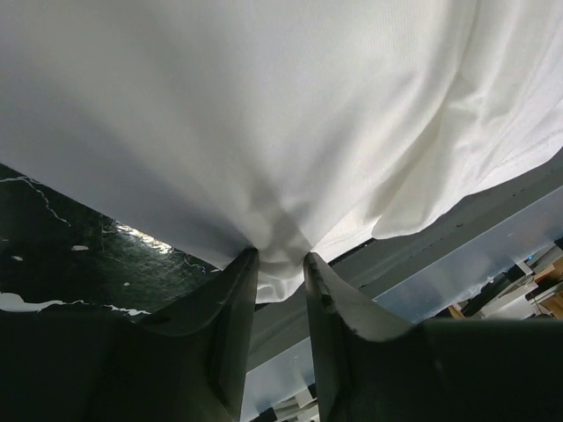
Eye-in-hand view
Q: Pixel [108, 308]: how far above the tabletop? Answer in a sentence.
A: It's 0.0 in up.
